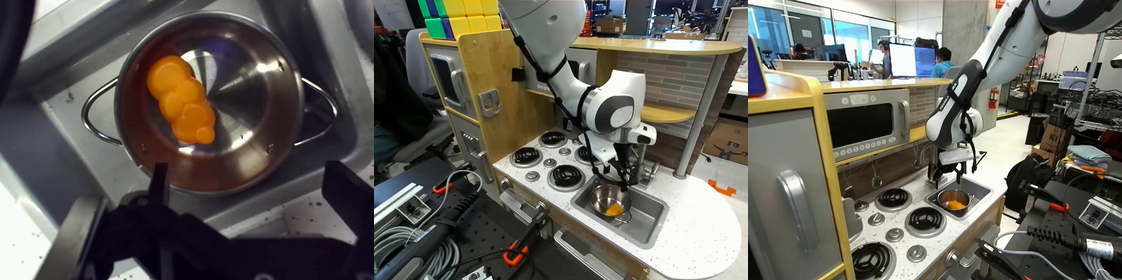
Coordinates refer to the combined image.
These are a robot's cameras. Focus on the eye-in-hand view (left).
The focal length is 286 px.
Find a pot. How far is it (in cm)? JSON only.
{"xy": [222, 175], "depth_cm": 21.0}
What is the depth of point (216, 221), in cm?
22.0
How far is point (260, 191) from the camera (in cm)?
21.4
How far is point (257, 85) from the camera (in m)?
0.19
